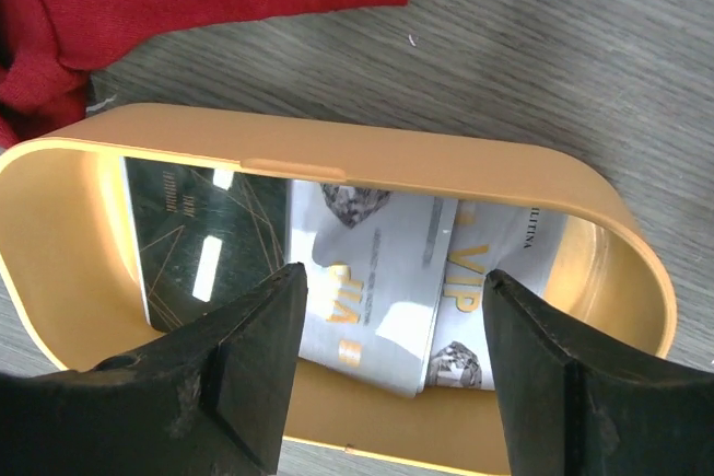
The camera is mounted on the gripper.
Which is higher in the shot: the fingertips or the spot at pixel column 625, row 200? the spot at pixel column 625, row 200
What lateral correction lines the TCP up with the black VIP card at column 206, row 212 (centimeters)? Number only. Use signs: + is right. -6.0
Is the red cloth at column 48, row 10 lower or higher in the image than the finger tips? higher
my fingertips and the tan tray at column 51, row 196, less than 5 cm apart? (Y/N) N
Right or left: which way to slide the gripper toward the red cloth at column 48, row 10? left
